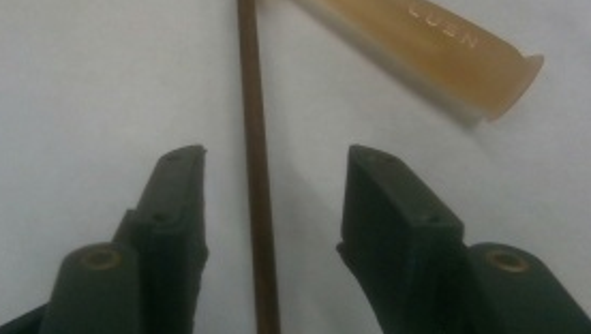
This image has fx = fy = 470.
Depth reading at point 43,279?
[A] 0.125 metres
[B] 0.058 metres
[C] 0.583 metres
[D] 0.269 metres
A
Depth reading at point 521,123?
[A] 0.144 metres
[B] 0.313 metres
A
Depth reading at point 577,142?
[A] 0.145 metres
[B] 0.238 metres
A
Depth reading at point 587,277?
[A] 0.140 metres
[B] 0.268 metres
A
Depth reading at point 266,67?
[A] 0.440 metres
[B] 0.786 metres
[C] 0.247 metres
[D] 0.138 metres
D
